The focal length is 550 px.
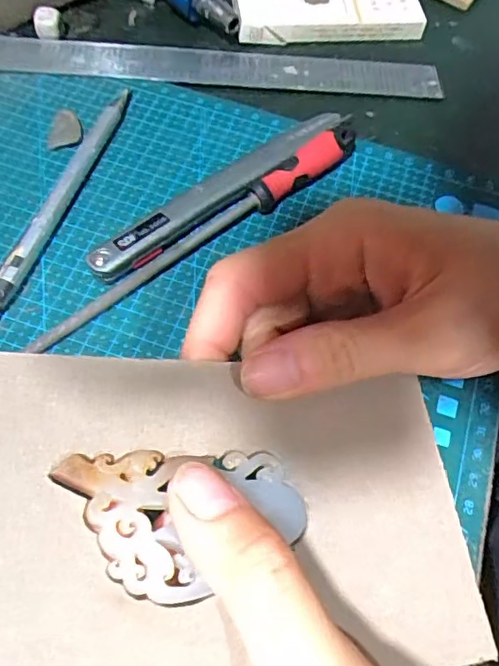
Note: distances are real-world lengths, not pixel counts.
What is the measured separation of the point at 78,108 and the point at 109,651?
0.820 ft

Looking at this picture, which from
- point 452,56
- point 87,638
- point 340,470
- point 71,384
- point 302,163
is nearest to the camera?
point 87,638

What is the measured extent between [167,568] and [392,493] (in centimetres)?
7.3

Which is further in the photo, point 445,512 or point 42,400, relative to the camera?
point 445,512

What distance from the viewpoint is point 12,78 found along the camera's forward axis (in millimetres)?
289

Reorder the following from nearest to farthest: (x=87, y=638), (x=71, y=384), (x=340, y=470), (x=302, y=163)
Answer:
(x=87, y=638), (x=71, y=384), (x=340, y=470), (x=302, y=163)

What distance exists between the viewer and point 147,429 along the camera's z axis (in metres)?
0.146

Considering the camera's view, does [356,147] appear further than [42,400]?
Yes

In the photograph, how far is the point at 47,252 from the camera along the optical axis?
239 millimetres

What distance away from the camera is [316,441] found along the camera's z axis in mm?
164

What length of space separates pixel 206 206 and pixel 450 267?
0.386 feet

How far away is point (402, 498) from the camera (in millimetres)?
168

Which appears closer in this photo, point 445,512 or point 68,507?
point 68,507

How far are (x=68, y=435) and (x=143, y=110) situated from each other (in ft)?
0.659

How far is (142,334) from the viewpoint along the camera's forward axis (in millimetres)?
223

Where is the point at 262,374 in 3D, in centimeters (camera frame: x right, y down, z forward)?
(0.4, 1.2, 16.0)

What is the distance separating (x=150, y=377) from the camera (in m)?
0.153

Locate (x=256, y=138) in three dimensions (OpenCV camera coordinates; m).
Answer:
(0.003, -0.096, 0.276)

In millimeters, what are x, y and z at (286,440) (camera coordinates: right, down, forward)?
(11, 31, 161)

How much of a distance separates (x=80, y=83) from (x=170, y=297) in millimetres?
139

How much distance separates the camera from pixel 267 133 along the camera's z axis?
0.277 meters

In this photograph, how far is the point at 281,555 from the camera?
0.395ft

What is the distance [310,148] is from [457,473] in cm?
15.3
